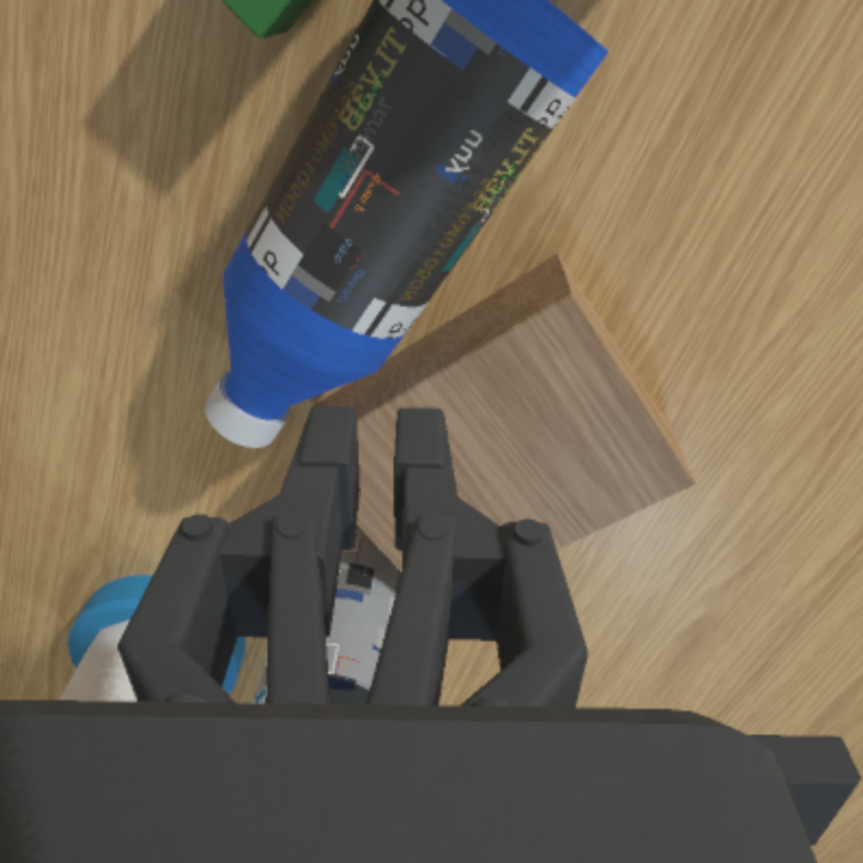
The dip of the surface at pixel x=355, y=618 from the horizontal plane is 90 degrees.
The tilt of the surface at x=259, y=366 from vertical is 58 degrees.
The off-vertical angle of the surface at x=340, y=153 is 56 degrees.
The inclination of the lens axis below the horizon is 57 degrees.
